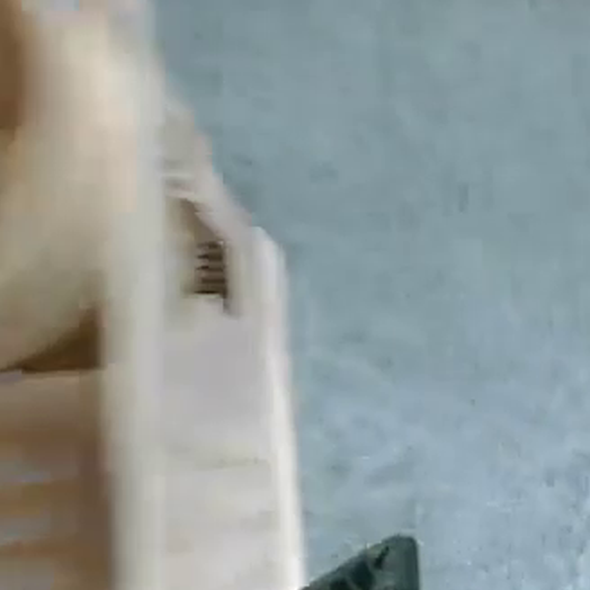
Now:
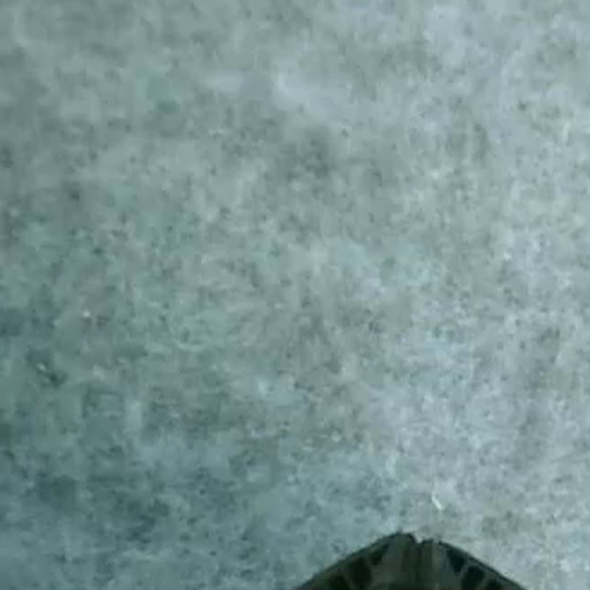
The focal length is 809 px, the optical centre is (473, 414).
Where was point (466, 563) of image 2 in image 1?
on the gripper
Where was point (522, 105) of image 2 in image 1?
out of view
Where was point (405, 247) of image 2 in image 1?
out of view
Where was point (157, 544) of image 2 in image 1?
out of view
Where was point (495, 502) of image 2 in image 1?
out of view
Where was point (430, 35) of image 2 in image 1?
out of view
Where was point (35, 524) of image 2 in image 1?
out of view
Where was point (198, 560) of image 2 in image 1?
out of view
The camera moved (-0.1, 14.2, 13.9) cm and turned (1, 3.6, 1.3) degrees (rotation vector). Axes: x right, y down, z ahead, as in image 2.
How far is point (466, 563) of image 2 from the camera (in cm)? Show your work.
In image 1: it moves with the camera, so can't triangulate
Estimated depth ≈ 11.7 cm
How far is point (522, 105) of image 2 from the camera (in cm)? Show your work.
In image 1: out of view, so can't triangulate
Estimated depth ≈ 14.5 cm
